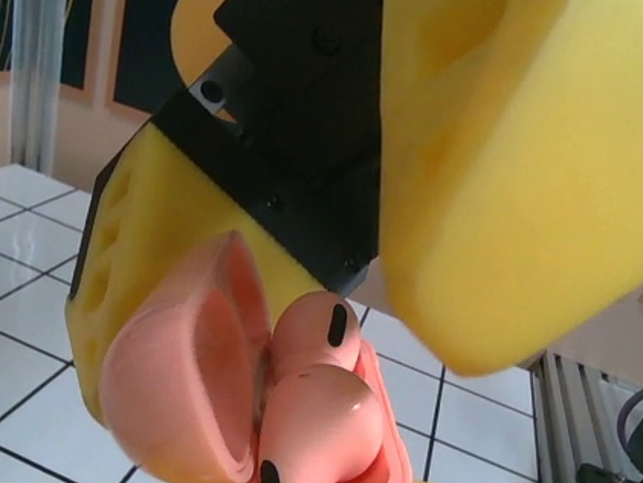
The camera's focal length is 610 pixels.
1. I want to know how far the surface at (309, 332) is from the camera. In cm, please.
Close to 8.1 centimetres.
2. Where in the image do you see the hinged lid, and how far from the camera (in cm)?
(180, 384), 6.0 centimetres
